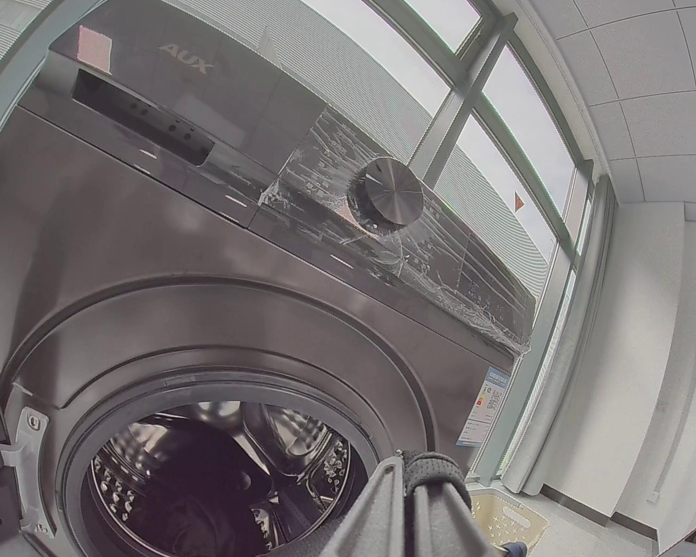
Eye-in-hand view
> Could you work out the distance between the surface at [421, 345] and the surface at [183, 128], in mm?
260 mm
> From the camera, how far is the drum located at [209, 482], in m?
0.415 m
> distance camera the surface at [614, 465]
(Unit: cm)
112.6 cm
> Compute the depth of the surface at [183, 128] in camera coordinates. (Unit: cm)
16.4 cm
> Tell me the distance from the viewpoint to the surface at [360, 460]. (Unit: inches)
9.7 in
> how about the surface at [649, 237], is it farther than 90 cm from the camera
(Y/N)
Y
